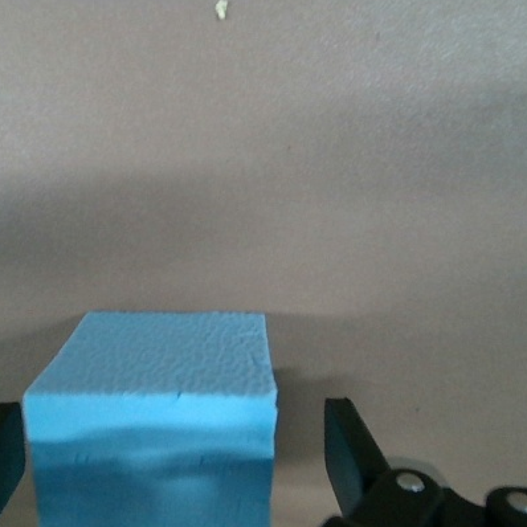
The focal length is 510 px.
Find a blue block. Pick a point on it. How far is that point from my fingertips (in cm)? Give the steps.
Where the fingertips would meet: at (174, 409), depth ≈ 16.4 cm
Blue block: at (150, 413), depth ≈ 11.6 cm
Ahead = object depth - fingertip depth = 11.6 - 16.4 = -4.8 cm
Right of the fingertips ≈ -0.2 cm
Down from the fingertips ≈ -1.7 cm
Straight-line distance = √(ahead² + right² + down²) = √((-4.8)² + (-0.2)² + (-1.7)²) = 5.1 cm
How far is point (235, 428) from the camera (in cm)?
11.5
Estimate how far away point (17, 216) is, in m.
0.166
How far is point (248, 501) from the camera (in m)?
0.118
